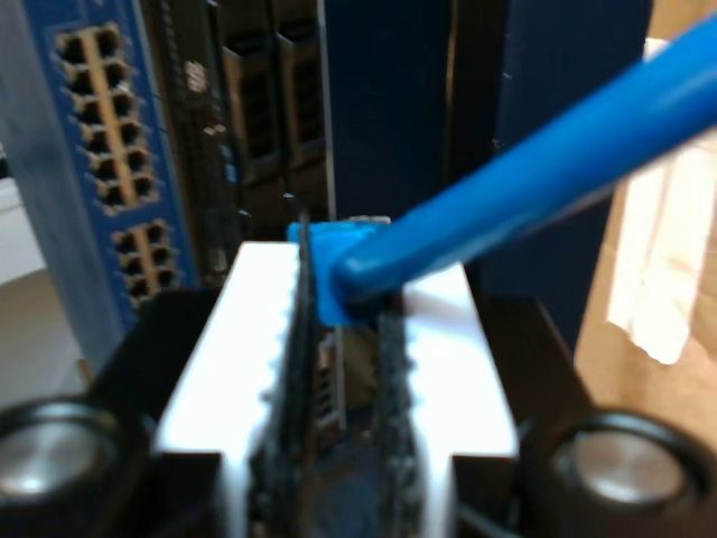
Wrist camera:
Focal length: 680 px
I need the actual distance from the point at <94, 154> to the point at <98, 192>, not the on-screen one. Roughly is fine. 2 cm
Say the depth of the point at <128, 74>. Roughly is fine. 30 cm
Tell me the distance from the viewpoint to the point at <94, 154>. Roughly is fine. 31 cm
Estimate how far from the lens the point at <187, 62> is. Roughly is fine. 31 cm
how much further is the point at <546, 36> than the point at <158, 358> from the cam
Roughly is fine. 32 cm
